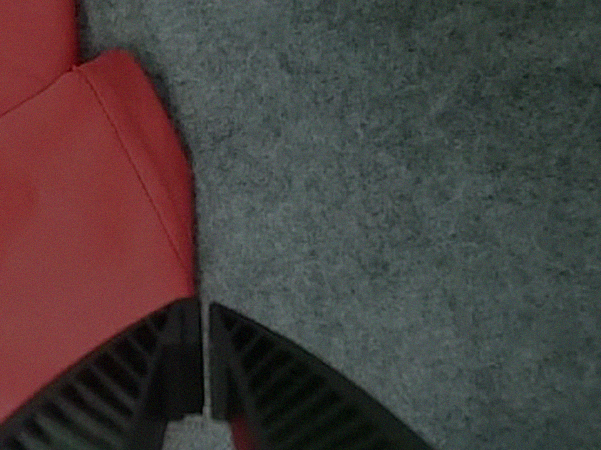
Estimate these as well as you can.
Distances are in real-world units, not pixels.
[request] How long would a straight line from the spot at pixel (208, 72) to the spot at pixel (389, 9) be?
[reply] 2.3 inches
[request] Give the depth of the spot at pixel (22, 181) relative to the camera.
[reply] 8.7 inches
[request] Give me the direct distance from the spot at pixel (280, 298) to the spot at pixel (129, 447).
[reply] 5.9 inches
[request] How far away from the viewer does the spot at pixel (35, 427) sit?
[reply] 3.8 inches
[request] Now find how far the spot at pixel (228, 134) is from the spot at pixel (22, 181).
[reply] 2.5 inches
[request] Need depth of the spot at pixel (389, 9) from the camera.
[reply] 9.1 inches
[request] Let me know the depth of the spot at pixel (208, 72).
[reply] 9.3 inches
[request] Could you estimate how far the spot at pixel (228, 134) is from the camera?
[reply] 9.4 inches
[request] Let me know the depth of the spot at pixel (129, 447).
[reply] 3.8 inches
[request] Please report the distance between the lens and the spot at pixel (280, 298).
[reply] 9.6 inches
